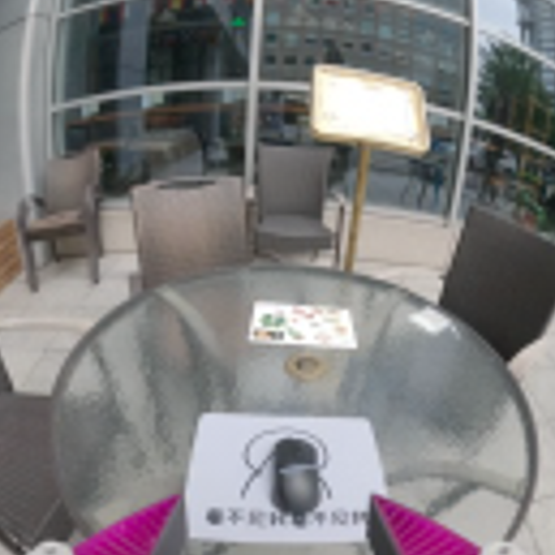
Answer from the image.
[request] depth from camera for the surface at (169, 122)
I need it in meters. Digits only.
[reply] 2.949
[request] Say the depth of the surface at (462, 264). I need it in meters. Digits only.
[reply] 1.409
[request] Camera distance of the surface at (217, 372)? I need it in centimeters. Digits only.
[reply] 64.0
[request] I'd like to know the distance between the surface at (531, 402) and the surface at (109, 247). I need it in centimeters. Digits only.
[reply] 344.9
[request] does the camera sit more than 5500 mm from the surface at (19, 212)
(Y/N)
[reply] N.
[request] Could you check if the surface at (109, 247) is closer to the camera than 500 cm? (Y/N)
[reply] Y.
